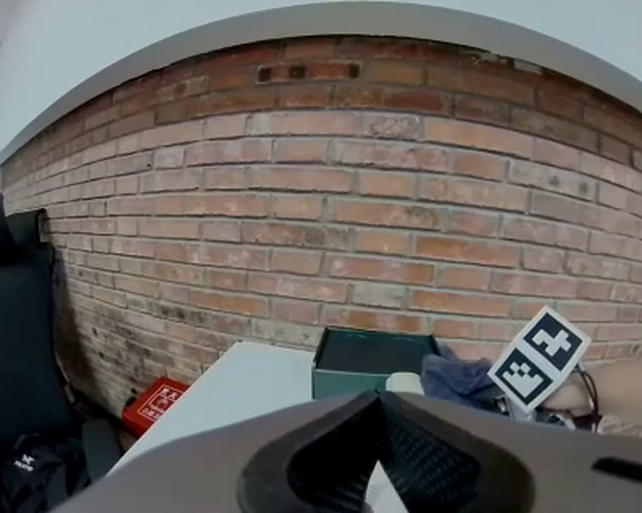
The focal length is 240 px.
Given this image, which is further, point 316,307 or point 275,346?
point 275,346

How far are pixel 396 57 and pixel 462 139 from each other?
0.725 feet

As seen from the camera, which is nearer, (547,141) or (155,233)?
(547,141)

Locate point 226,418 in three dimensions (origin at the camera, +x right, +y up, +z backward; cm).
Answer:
(-17.4, -27.3, -37.2)

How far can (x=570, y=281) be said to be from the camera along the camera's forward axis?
37.7 centimetres

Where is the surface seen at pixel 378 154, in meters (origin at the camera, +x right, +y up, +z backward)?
(0.108, 0.206, -0.457)

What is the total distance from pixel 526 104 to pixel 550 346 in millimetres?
497

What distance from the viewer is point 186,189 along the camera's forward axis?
0.592 meters

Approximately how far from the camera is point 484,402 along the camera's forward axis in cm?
24.6

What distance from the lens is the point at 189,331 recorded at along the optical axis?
0.675 m

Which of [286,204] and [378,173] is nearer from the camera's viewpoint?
[378,173]

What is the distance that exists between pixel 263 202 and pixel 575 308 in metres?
0.784

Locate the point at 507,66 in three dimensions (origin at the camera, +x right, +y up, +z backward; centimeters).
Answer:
(36.2, 41.3, -34.3)

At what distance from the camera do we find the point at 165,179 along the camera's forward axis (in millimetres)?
607

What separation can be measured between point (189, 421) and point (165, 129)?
2.205 ft

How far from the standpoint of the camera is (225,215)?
572 millimetres

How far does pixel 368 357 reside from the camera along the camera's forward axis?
436 millimetres

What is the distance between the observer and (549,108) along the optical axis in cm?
33.2

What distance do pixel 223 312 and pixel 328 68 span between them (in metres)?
0.618

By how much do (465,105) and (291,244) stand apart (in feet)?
1.531

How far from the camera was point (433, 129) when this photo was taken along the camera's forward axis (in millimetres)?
418
